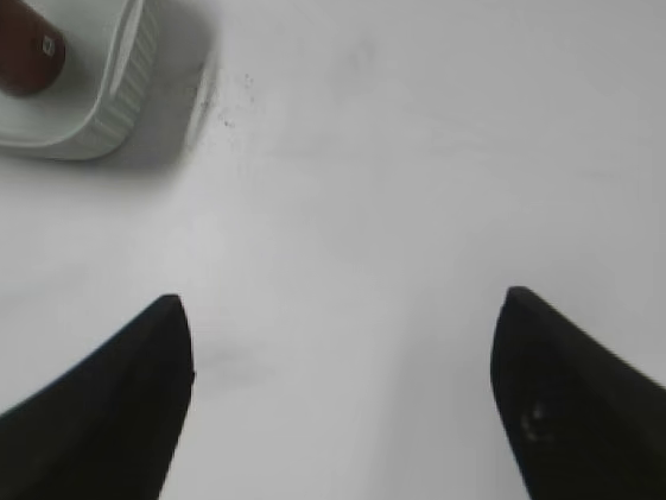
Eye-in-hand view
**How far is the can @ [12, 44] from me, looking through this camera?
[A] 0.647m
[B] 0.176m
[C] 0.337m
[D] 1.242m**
[C] 0.337m

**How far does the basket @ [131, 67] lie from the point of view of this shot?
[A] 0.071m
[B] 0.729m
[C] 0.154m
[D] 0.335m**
[D] 0.335m

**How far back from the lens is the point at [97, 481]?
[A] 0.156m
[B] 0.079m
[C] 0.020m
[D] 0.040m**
[B] 0.079m

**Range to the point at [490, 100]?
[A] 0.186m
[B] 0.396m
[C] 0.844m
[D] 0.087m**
[B] 0.396m

